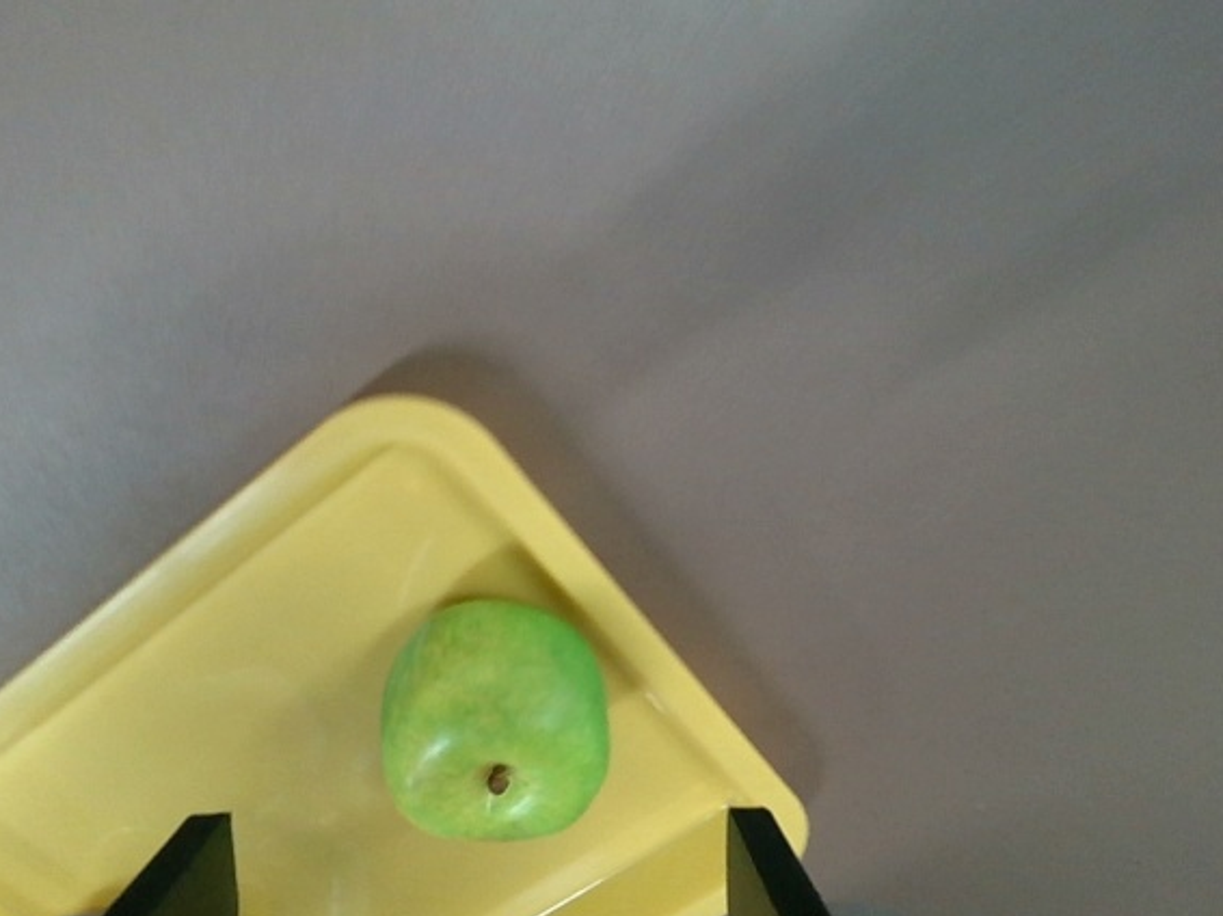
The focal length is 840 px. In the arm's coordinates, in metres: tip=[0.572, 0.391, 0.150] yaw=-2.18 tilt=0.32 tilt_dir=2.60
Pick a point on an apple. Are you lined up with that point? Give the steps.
Apple: pixel (495, 720)
Going straight down, the gripper lands at: (491, 520)
Gap right in the picture ≈ 0.001 m
Gap up in the picture ≈ -0.048 m
Picture right, in the arm's axes = (cos(yaw), sin(yaw)) = (cos(-2.18), sin(-2.18)) = (-0.572, -0.820)
Picture up, in the arm's axes = (-sin(yaw), cos(yaw)) = (0.820, -0.572)
Move = gap right * picture right + gap up * picture up = 0.001 * (-0.572, -0.820) + (-0.048) * (0.820, -0.572) = (-0.040, 0.027) m
New position = tip + move = (0.572, 0.391) + (-0.040, 0.027) = (0.532, 0.418) m
Length of the move = sqrt((-0.040)^2 + 0.027^2) = 0.048 m
Lined up (within 0.02 m)? 0.048 >= 0.02, so no
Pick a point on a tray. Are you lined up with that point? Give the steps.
Tray: pixel (251, 670)
Going straight down, the gripper lands at: (491, 520)
Gap right in the picture ≈ -0.094 m
Gap up in the picture ≈ -0.063 m
Picture right, in the arm's axes = (cos(yaw), sin(yaw)) = (cos(-2.18), sin(-2.18)) = (-0.572, -0.820)
Picture up, in the arm's axes = (-sin(yaw), cos(yaw)) = (0.820, -0.572)
Move = gap right * picture right + gap up * picture up = -0.094 * (-0.572, -0.820) + (-0.063) * (0.820, -0.572) = (0.002, 0.113) m
New position = tip + move = (0.572, 0.391) + (0.002, 0.113) = (0.574, 0.504) m
Length of the move = sqrt(0.002^2 + 0.113^2) = 0.113 m
Lined up (within 0.02 m)? 0.113 >= 0.02, so no
